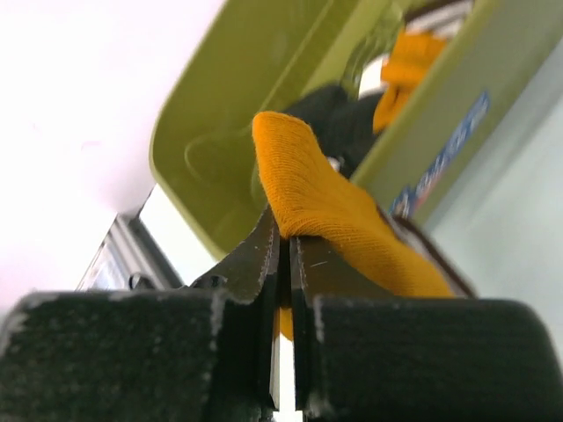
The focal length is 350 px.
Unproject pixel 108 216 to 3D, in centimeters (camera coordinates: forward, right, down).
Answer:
(70.3, -35.3, 0.4)

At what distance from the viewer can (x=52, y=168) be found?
618 mm

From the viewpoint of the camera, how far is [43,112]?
58.3 centimetres

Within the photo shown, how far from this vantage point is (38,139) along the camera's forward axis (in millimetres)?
592

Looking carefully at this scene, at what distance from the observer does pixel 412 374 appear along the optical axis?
0.120ft

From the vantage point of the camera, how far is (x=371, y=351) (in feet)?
0.12

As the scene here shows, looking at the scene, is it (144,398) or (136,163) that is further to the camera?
(136,163)

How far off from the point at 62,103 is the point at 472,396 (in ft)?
2.36

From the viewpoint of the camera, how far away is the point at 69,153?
626mm

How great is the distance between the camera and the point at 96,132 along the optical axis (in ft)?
2.10

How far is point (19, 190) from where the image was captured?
60.0 centimetres

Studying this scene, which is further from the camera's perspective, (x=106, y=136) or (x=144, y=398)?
(x=106, y=136)

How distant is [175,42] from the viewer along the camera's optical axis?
66.7 centimetres

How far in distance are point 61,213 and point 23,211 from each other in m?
0.06

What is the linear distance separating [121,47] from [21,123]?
0.700ft

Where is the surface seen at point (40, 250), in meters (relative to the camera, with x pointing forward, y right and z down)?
(0.650, -0.455, 0.067)

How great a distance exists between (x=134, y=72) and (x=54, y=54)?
126 mm

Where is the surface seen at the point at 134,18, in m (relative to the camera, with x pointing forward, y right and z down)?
(0.614, -0.264, -0.353)

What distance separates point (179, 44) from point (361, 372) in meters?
0.76

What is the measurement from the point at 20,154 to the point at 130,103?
0.20 metres
